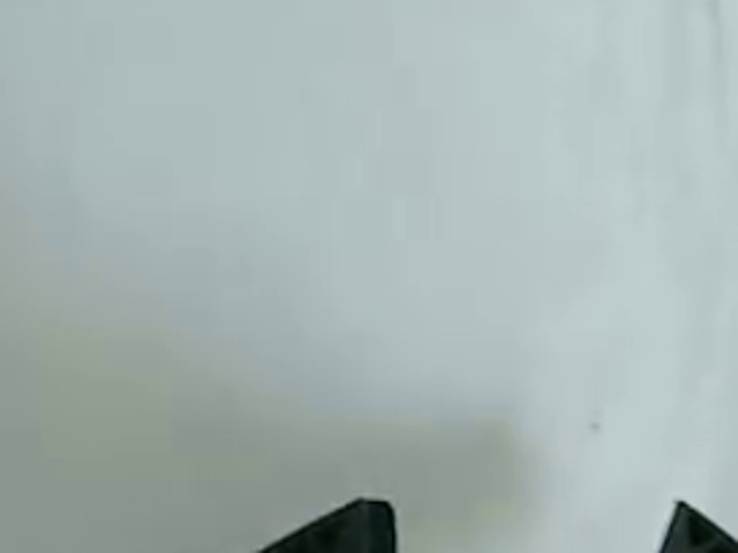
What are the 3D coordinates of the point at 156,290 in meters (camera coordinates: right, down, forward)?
(-0.027, 0.002, 0.160)

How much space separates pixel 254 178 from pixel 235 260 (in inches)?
0.42

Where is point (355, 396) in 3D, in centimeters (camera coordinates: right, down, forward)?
(-0.2, 1.5, 15.9)

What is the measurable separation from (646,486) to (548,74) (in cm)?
5.4

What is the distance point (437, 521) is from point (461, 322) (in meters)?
0.026

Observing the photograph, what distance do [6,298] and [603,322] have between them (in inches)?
3.02

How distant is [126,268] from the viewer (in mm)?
161

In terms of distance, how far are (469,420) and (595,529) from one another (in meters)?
0.021

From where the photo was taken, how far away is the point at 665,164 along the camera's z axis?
157 millimetres

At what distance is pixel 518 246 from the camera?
15.8 cm

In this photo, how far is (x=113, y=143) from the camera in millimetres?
161

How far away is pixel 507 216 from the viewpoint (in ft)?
0.519

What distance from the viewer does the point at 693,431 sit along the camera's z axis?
0.514 ft

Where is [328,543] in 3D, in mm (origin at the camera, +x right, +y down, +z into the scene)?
(-4, 27, 123)

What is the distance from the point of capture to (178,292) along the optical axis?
160mm

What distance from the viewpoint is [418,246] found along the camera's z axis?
15.9cm

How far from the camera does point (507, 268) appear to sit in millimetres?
158

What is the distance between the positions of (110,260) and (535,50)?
0.061m
